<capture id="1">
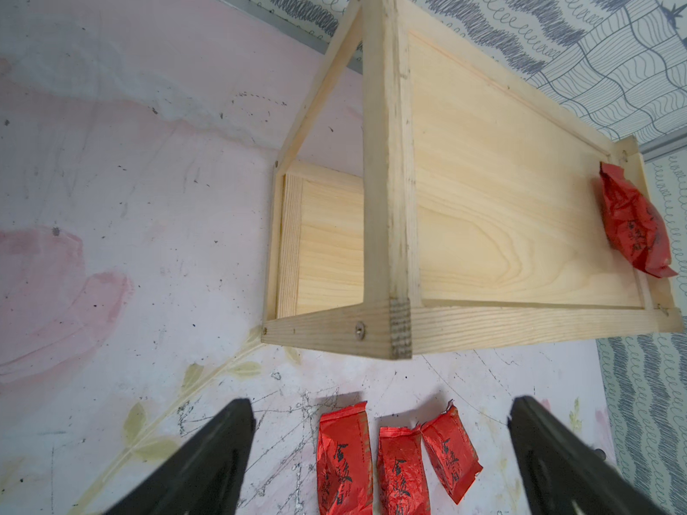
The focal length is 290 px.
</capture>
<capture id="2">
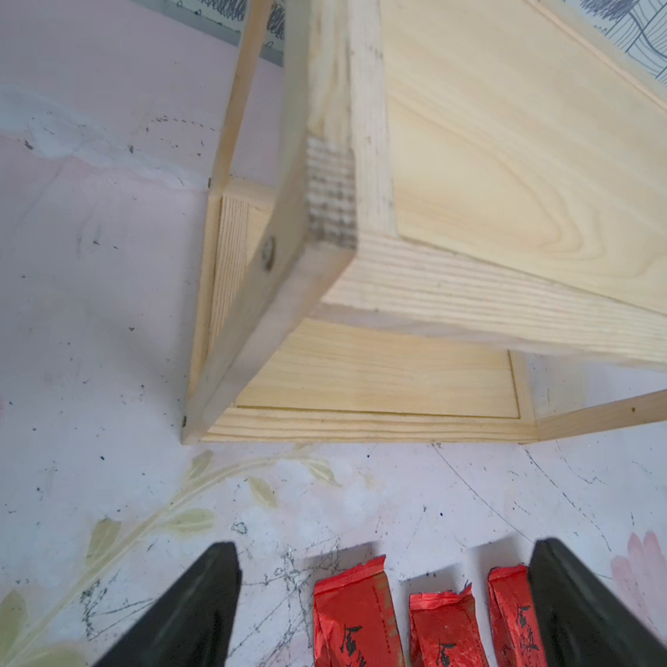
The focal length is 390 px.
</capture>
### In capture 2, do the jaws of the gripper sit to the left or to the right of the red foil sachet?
left

